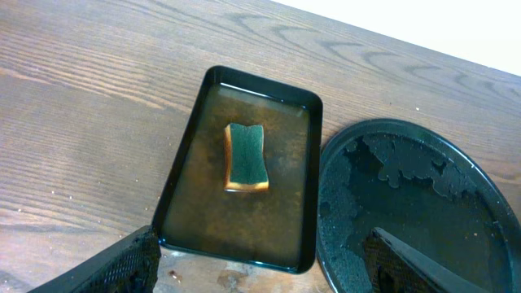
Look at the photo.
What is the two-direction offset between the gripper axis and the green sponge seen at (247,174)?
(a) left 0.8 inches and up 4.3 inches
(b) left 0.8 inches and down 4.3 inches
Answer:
b
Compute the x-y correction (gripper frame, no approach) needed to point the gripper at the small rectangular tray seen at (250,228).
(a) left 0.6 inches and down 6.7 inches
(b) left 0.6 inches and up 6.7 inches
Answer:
a
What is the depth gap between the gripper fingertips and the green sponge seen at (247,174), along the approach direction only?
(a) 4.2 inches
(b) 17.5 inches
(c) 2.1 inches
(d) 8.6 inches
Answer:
d
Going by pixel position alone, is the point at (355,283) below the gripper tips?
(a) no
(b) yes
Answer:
b
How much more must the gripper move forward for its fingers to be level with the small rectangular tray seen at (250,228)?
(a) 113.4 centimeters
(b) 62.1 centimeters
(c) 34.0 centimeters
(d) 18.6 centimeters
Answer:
d
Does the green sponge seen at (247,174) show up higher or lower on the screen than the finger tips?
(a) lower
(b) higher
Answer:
b
